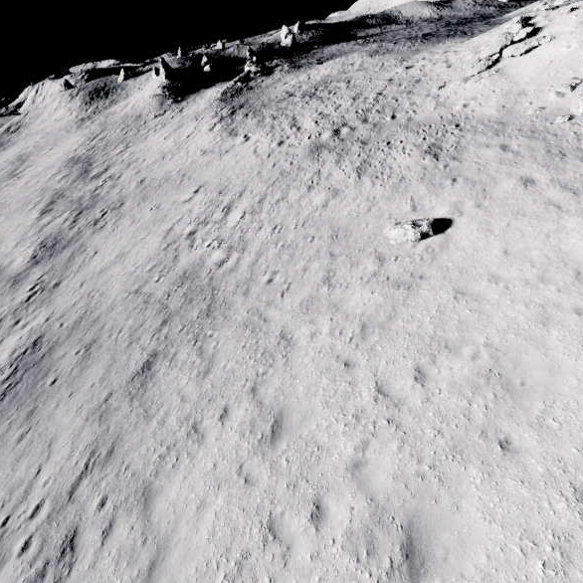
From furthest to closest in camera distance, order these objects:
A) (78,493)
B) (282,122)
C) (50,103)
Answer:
(50,103) → (282,122) → (78,493)

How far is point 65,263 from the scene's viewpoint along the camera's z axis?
2155 cm

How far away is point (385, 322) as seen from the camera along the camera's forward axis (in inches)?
403

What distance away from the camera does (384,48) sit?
3833 cm

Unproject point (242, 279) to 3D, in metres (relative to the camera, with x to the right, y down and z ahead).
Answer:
(-2.37, -0.59, 15.18)

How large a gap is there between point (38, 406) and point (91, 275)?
30.3 ft

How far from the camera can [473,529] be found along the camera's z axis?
5.78 metres

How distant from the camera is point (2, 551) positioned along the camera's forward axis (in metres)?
8.69

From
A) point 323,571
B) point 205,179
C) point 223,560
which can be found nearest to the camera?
point 323,571

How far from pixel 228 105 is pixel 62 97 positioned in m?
62.2

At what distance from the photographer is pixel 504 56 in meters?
19.6

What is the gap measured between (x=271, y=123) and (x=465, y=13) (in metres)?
88.0

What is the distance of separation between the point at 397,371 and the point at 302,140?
20.5m

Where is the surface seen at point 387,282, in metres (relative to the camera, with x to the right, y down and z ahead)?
(3.45, -0.33, 11.60)

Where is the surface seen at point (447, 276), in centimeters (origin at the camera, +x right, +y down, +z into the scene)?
(518, -51, 1077)

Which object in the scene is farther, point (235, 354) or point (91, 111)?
point (91, 111)

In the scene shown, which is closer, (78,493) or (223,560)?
(223,560)

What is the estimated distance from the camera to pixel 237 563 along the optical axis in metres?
6.79

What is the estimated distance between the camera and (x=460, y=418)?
7.31 meters

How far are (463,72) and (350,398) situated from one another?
23.9 meters

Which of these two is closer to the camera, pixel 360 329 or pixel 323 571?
pixel 323 571

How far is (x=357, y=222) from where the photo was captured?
15041mm

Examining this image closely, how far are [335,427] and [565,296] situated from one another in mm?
6989
